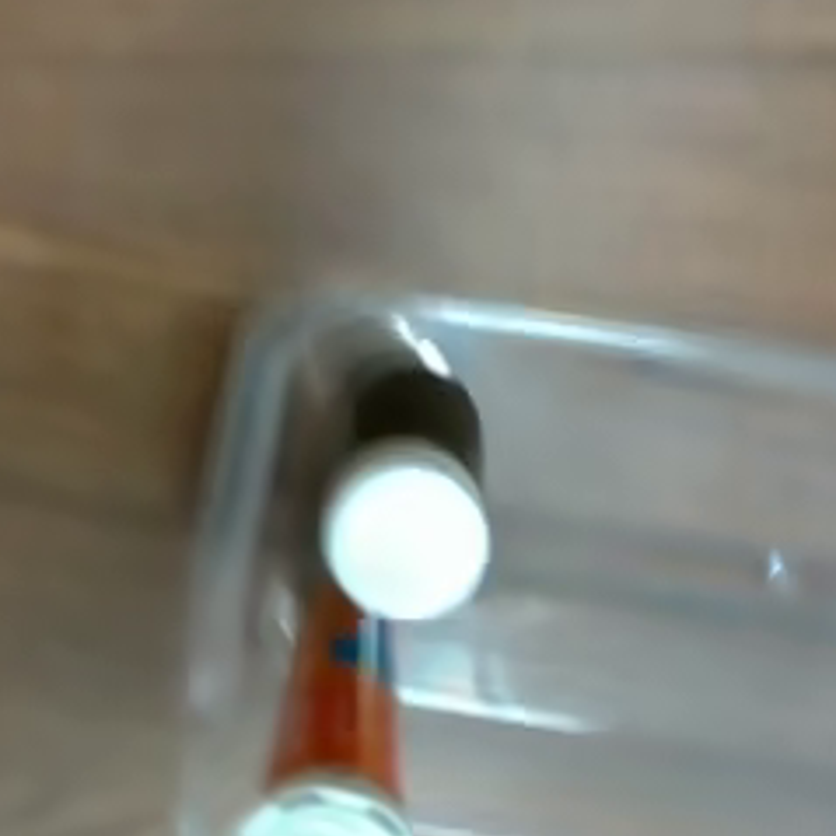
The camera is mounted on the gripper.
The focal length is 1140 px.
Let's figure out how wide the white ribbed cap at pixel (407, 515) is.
29 millimeters
